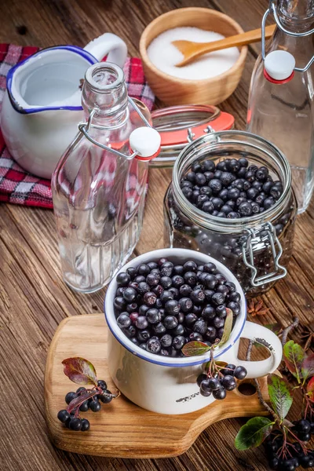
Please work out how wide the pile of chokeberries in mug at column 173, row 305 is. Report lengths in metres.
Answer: 0.083 metres.
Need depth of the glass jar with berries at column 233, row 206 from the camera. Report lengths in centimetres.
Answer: 85.1 centimetres.
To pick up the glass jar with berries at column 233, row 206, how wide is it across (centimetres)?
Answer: 10.0 centimetres.
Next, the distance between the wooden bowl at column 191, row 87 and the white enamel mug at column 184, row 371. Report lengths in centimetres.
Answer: 27.8 centimetres.
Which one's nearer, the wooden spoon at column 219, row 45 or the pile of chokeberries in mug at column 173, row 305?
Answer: The pile of chokeberries in mug.
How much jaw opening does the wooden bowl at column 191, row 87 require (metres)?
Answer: 0.085 metres.
